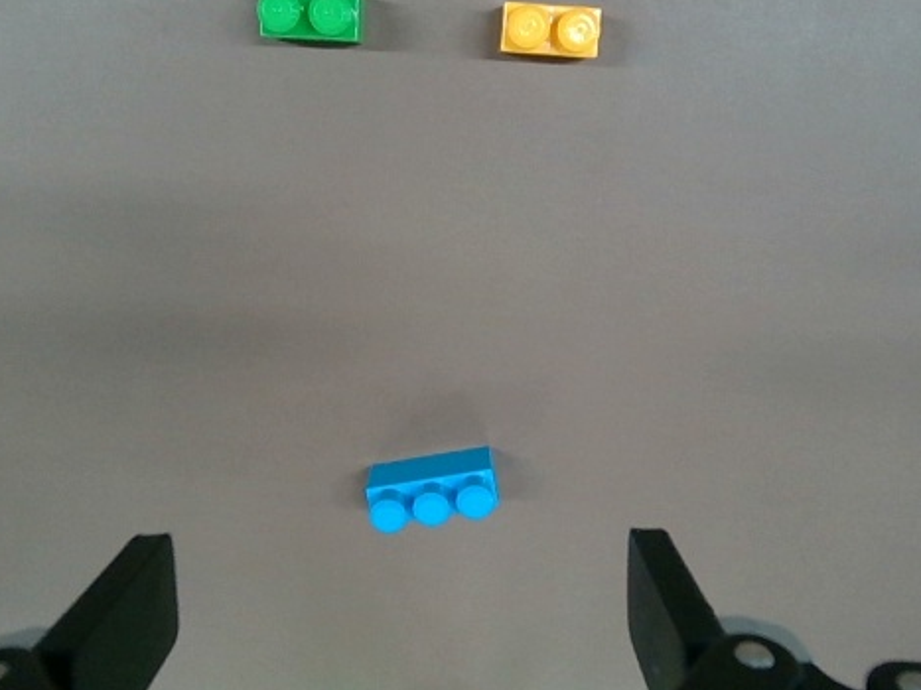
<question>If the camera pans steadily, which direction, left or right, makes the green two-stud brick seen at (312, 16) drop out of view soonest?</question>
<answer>Right.</answer>
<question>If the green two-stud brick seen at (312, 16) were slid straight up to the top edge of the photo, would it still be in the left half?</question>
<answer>Yes.</answer>
